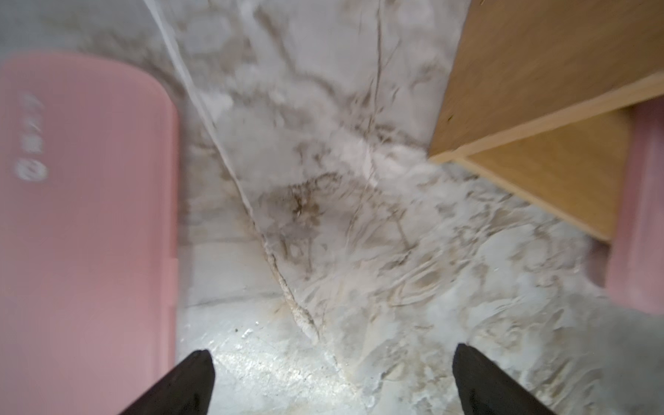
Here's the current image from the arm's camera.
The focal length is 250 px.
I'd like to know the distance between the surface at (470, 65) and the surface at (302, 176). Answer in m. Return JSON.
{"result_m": 0.149}

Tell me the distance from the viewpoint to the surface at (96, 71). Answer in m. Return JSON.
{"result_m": 0.142}

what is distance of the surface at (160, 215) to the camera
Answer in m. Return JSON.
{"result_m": 0.149}

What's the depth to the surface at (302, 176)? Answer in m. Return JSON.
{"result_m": 0.173}

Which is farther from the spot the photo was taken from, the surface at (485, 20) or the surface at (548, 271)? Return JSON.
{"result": "surface at (548, 271)"}

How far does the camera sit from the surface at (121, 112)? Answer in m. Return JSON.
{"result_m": 0.145}

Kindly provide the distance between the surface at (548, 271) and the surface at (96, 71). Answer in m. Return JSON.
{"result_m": 0.376}

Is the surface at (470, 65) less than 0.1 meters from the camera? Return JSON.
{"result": false}

